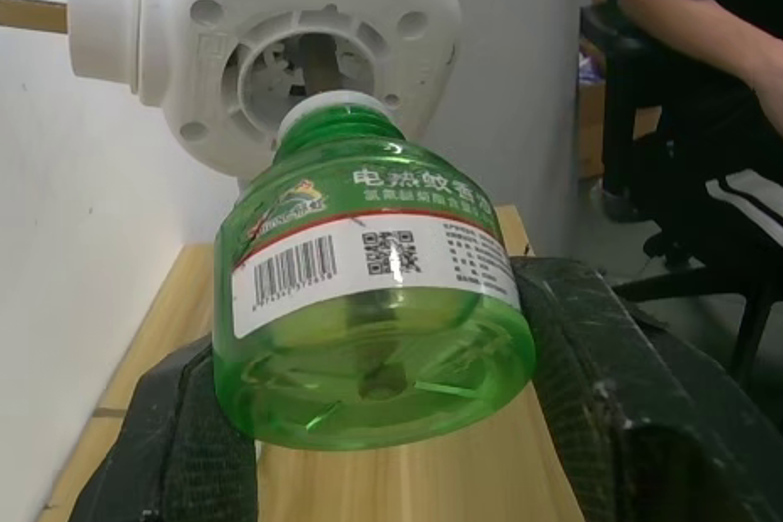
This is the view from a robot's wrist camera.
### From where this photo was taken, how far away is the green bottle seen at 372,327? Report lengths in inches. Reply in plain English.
The camera sees the green bottle seen at 372,327 at a depth of 2.8 in.

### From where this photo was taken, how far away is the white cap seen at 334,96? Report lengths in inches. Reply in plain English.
The camera sees the white cap seen at 334,96 at a depth of 4.0 in.

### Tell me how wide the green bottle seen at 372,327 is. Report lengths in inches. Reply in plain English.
The green bottle seen at 372,327 has a width of 1.5 in.

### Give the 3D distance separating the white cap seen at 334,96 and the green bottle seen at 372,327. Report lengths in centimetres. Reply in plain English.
From the white cap seen at 334,96 to the green bottle seen at 372,327 it is 4.5 cm.

